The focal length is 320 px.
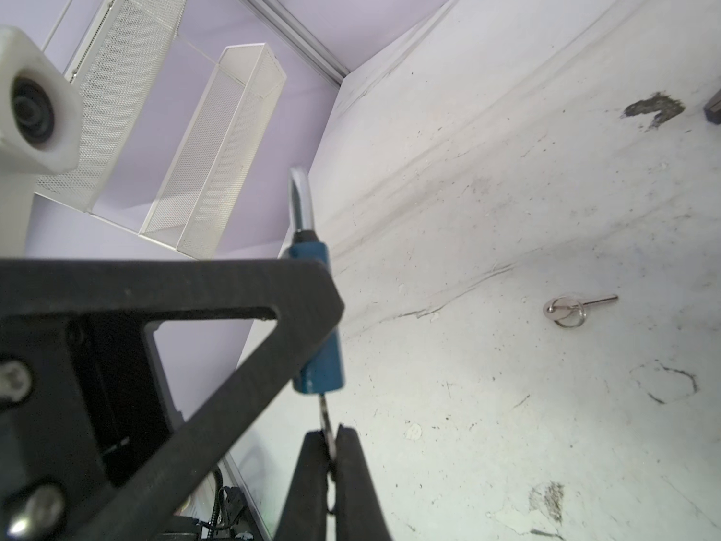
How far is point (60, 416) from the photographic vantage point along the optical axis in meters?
0.056

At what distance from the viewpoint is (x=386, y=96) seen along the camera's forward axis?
52.4 centimetres

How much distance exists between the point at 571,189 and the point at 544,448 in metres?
0.172

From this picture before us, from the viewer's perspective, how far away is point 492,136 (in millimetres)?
333

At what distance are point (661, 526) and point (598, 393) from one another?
0.057 metres

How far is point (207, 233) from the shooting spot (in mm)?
455

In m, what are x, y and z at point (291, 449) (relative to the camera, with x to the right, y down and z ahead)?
(-0.084, 0.201, 0.388)

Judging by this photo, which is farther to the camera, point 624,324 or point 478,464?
point 478,464

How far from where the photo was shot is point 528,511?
0.685ft

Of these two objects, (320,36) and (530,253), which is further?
(320,36)

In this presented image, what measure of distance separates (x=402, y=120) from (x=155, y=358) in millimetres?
442

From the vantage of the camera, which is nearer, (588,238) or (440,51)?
(588,238)

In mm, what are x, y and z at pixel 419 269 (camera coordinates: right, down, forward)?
(59, -2, 340)

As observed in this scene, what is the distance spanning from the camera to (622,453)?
0.622 ft

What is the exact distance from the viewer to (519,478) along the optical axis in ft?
0.713

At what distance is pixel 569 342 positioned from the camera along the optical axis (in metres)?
0.225

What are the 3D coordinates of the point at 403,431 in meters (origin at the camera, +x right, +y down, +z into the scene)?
(0.036, 0.129, 0.287)

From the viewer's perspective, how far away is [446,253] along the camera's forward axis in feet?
1.057

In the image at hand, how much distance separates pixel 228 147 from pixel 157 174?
0.548 ft

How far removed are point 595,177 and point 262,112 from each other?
44.3 centimetres

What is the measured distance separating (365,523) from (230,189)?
0.486m

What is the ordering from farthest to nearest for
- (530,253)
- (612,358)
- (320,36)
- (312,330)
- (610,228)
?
(320,36), (530,253), (610,228), (612,358), (312,330)

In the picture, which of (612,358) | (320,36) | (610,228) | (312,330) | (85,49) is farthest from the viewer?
(320,36)
